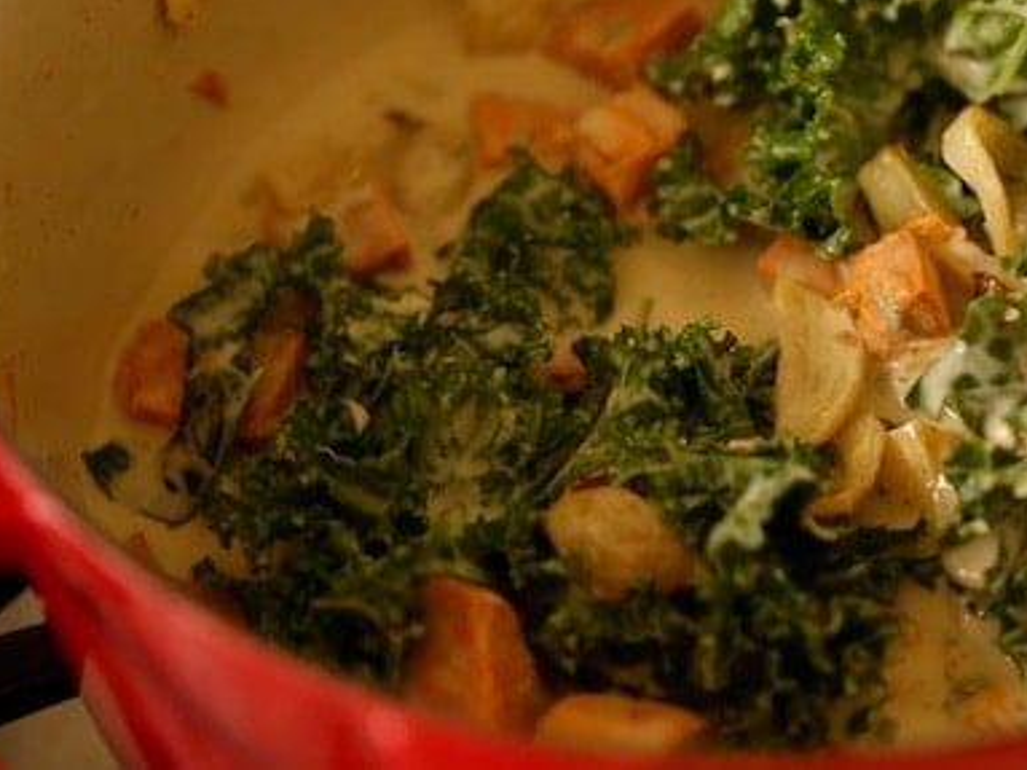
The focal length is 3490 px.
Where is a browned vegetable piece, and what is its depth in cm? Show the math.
Location: (620, 725)
Opposite edges: (540, 720), (706, 728)
Apparent size = √((706 - 540)² + (728 - 720)²) = 166 px
Physical size ≈ 2.3 cm
Distance = focal length × physical size / apparent size = 3490 × 2.3 / 166 = 48.4 cm
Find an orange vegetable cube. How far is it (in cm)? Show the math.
Location: (623, 33)
Opposite edges: (548, 52), (695, 12)
Apparent size = √((695 - 548)² + (52 - 12)²) = 152 px
Physical size ≈ 2.7 cm
Distance = focal length × physical size / apparent size = 3490 × 2.7 / 152 = 62.0 cm
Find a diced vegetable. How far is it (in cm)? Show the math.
Location: (816, 363)
Opposite edges: (805, 288), (824, 441)
Apparent size = √((824 - 805)² + (441 - 288)²) = 154 px
Physical size ≈ 2.4 cm
Distance = focal length × physical size / apparent size = 3490 × 2.4 / 154 = 54.4 cm
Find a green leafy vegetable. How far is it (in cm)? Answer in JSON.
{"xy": [939, 41], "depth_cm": 57.9}
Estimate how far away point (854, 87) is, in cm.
57.6
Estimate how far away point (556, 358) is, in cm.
55.7
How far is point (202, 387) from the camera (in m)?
0.558
